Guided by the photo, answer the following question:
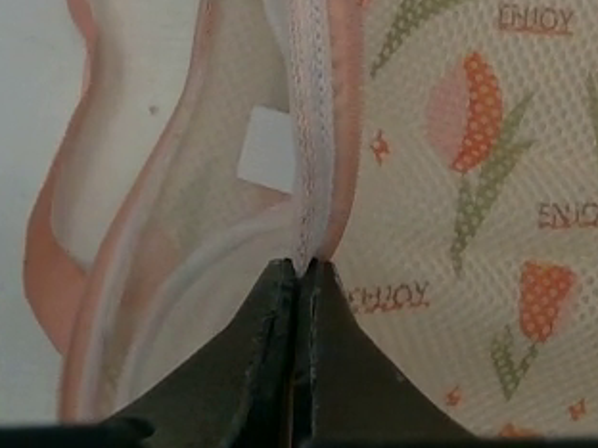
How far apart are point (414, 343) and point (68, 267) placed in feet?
0.43

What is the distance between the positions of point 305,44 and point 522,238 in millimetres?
93

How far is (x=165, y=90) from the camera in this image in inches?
10.22

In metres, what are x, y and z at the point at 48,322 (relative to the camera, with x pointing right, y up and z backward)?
(-0.086, -0.034, -0.270)

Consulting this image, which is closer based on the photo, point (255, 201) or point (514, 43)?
point (514, 43)

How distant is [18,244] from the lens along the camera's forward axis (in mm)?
271

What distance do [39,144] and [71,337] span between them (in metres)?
0.07

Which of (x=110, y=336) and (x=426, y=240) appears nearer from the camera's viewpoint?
(x=426, y=240)

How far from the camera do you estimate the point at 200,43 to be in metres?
0.24

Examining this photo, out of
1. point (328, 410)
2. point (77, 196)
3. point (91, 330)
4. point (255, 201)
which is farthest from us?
point (77, 196)

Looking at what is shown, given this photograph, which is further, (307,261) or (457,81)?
(457,81)

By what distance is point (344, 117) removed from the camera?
147 millimetres

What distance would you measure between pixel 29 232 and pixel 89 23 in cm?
7.6

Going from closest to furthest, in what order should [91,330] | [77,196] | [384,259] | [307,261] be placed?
[307,261] < [384,259] < [91,330] < [77,196]

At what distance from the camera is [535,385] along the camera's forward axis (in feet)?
0.69

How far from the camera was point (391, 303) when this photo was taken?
0.640 feet

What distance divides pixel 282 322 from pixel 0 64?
0.20 metres

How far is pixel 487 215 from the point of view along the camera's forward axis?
20.2cm

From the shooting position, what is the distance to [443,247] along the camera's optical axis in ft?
0.66

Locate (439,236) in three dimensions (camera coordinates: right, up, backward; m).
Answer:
(0.038, -0.003, -0.200)

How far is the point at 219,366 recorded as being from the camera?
9.6cm

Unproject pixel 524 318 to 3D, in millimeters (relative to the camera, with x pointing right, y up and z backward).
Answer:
(63, -26, -206)
